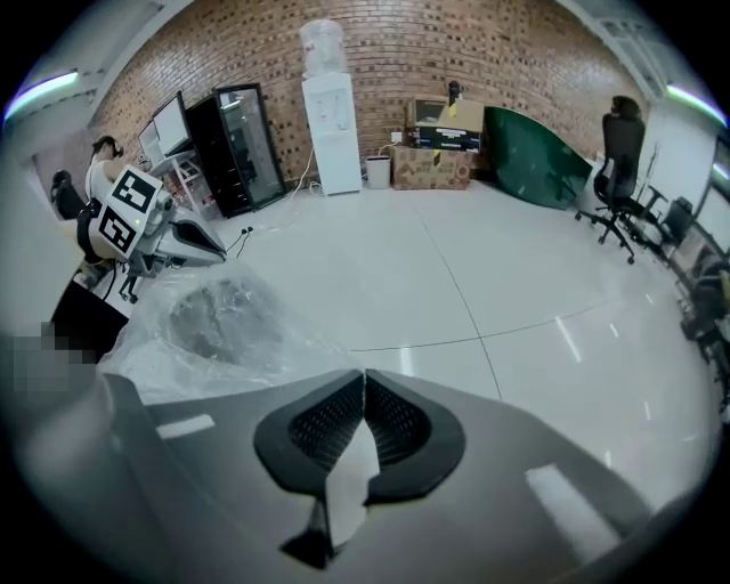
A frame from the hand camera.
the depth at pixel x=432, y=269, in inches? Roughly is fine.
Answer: 24in, roughly.
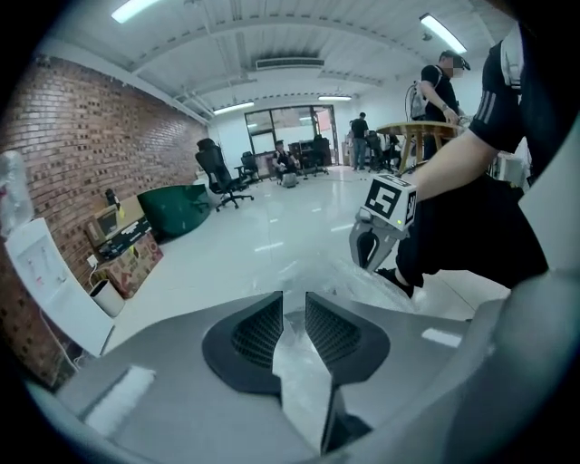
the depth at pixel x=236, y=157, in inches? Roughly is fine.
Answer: 165in, roughly.
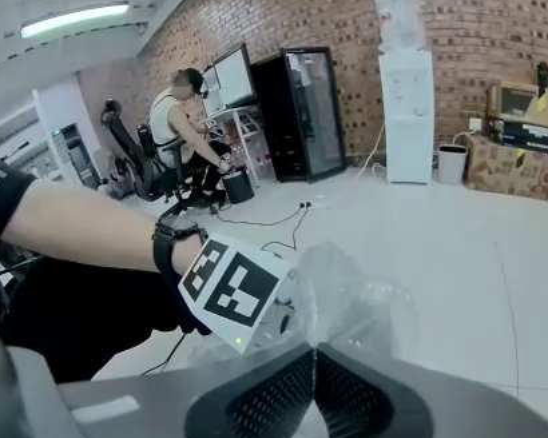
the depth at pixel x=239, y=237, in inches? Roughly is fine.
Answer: 49in, roughly.
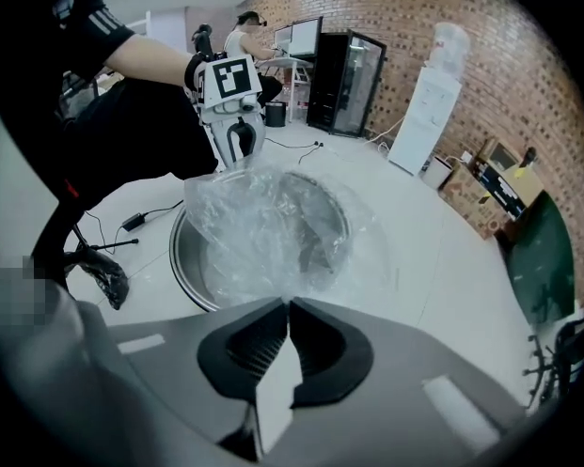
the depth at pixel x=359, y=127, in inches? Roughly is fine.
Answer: 49in, roughly.
